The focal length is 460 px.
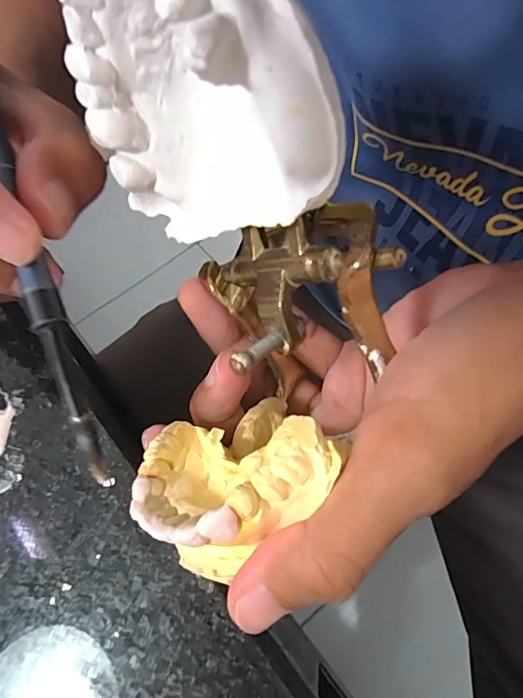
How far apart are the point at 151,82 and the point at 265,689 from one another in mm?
159

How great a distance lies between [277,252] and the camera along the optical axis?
0.437 feet

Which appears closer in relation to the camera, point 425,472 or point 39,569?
point 425,472

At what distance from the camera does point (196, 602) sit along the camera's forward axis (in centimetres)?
13.0

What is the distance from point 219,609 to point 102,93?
0.453 feet

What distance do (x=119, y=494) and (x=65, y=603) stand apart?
3.3cm

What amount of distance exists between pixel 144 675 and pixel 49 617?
0.107 feet

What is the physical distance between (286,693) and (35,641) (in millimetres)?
72

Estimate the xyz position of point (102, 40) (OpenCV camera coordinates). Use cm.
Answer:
(-3.5, -6.9, 11.0)

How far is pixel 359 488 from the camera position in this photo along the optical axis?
100 millimetres

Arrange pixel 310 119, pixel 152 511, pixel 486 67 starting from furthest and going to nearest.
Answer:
pixel 486 67
pixel 152 511
pixel 310 119

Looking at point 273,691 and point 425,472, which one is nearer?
point 425,472

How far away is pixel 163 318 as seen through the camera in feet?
0.69

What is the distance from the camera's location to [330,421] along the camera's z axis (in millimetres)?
167

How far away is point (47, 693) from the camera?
124 mm

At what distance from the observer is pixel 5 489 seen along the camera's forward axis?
0.15 metres

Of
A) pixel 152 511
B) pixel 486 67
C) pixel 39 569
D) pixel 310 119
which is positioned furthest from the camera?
pixel 486 67

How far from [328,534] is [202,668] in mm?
60

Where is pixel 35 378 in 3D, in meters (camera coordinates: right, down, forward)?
(-0.080, 0.011, 0.170)

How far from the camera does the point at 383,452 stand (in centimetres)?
10.1

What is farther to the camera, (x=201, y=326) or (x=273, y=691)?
(x=201, y=326)

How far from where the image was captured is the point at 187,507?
11.8cm

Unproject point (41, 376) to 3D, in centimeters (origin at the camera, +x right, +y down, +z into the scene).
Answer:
(-7.7, 1.1, 17.0)
